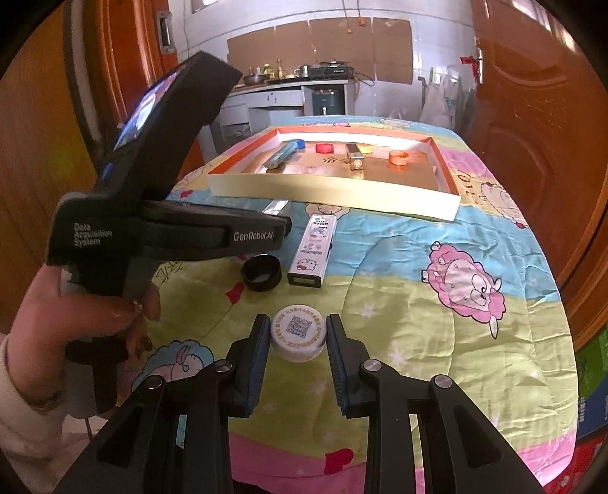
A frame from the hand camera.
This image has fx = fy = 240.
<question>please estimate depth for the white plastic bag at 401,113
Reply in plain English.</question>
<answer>About 113.5 centimeters.</answer>
